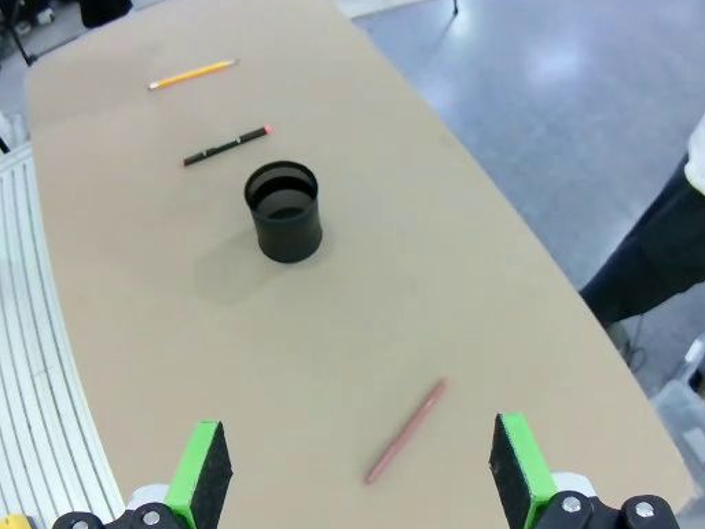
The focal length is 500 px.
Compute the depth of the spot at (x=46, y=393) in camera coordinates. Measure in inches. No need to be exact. 26 inches.
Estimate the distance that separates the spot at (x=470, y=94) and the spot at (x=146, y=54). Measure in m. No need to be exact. 1.60 meters.
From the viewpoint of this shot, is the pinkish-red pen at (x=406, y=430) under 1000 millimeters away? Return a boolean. True
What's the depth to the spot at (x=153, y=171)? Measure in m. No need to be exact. 0.68 meters.
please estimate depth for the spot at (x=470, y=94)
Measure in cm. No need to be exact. 209 centimeters.
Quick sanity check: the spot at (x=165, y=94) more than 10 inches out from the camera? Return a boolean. True
